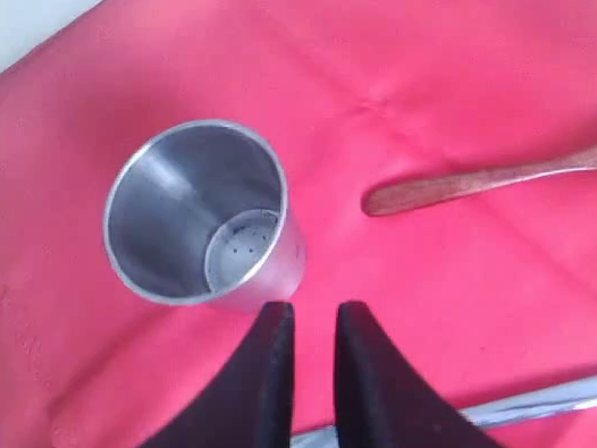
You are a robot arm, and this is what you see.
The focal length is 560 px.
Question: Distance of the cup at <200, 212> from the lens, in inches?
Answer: 11.3 in.

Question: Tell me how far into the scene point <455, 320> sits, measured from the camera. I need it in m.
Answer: 0.259 m.

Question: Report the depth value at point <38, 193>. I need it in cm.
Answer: 33.9 cm.

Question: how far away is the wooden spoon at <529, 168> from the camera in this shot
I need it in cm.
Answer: 27.0 cm.

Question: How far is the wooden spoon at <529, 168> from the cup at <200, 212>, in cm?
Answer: 16.5 cm.

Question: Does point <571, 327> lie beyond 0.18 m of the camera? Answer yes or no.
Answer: Yes.

